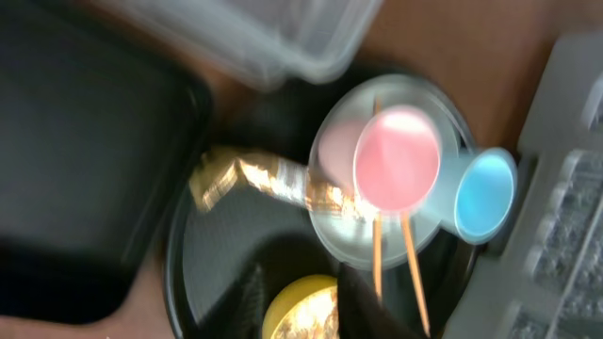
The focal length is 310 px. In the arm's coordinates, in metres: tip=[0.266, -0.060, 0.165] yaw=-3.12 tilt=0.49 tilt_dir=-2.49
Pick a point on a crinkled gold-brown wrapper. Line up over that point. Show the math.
Crinkled gold-brown wrapper: pixel (233, 168)
Where the gripper would land: (224, 185)
Gap right in the image: about 0.007 m
Gap up in the image: about 0.012 m
Image right, in the arm's axes = (cos(yaw), sin(yaw)) = (cos(-3.12), sin(-3.12)) = (-1.000, -0.022)
Image up, in the arm's axes = (-sin(yaw), cos(yaw)) = (0.022, -1.000)
Move = gap right * image right + gap up * image up = 0.007 * (-1.000, -0.022) + 0.012 * (0.022, -1.000) = (-0.007, -0.012) m
New position = tip + move = (0.266, -0.060) + (-0.007, -0.012) = (0.259, -0.072) m
Length of the move = sqrt((-0.007)^2 + (-0.012)^2) = 0.014 m
Already lined up (within 0.02 m)? 0.014 < 0.02, so yes
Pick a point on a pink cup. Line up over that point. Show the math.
Pink cup: pixel (397, 155)
Where the gripper would land: (224, 185)
Gap right in the image: about 0.124 m
Gap up in the image: about 0.020 m
Image right, in the arm's axes = (cos(yaw), sin(yaw)) = (cos(-3.12), sin(-3.12)) = (-1.000, -0.022)
Image up, in the arm's axes = (-sin(yaw), cos(yaw)) = (0.022, -1.000)
Move = gap right * image right + gap up * image up = 0.124 * (-1.000, -0.022) + 0.020 * (0.022, -1.000) = (-0.124, -0.023) m
New position = tip + move = (0.266, -0.060) + (-0.124, -0.023) = (0.142, -0.083) m
Length of the move = sqrt((-0.124)^2 + (-0.023)^2) = 0.126 m
Already lined up (within 0.02 m)? 0.126 >= 0.02, so no
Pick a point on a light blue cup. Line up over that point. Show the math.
Light blue cup: pixel (467, 202)
Where the gripper would land: (224, 185)
Gap right in the image: about 0.222 m
Gap up in the image: about -0.030 m
Image right, in the arm's axes = (cos(yaw), sin(yaw)) = (cos(-3.12), sin(-3.12)) = (-1.000, -0.022)
Image up, in the arm's axes = (-sin(yaw), cos(yaw)) = (0.022, -1.000)
Move = gap right * image right + gap up * image up = 0.222 * (-1.000, -0.022) + (-0.030) * (0.022, -1.000) = (-0.223, 0.025) m
New position = tip + move = (0.266, -0.060) + (-0.223, 0.025) = (0.043, -0.035) m
Length of the move = sqrt((-0.223)^2 + 0.025^2) = 0.224 m
Already lined up (within 0.02 m)? 0.224 >= 0.02, so no
